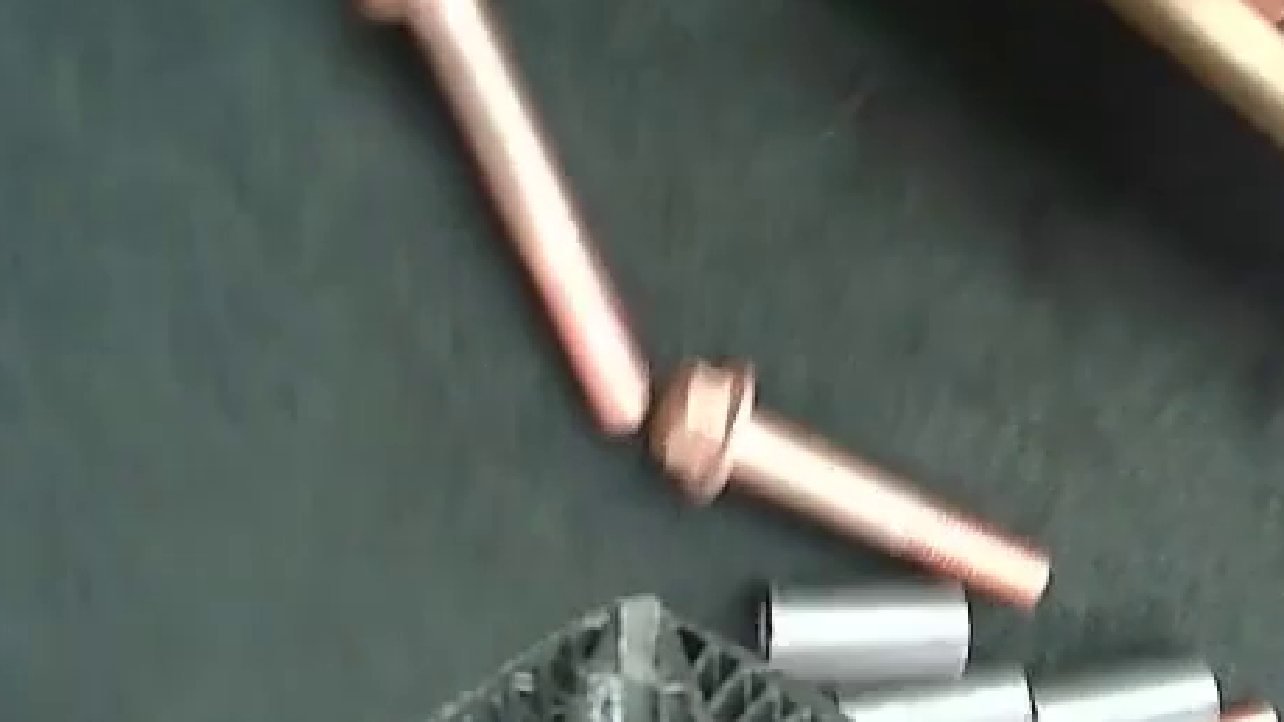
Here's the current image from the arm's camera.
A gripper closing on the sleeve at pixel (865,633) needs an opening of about 16 millimetres.
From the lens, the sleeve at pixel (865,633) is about 199 millimetres away.
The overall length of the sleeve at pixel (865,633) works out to 34 millimetres.
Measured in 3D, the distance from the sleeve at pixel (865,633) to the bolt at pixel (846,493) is 24 millimetres.
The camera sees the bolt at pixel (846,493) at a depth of 190 millimetres.
